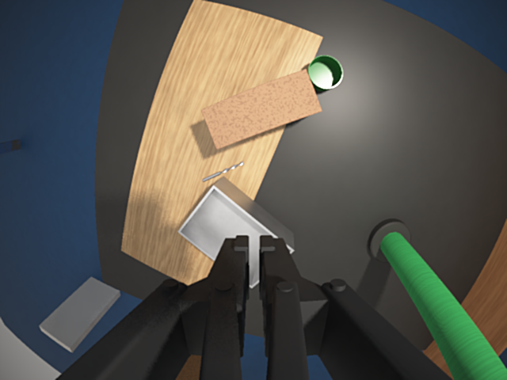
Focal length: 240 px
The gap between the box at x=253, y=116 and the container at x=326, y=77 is 1.1 centimeters.
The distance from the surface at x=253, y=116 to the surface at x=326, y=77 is 16.8 centimeters.
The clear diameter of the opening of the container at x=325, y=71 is 5.1 centimeters.
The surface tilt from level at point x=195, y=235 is 90 deg.
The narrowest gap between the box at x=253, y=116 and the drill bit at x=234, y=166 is 3.6 centimeters.
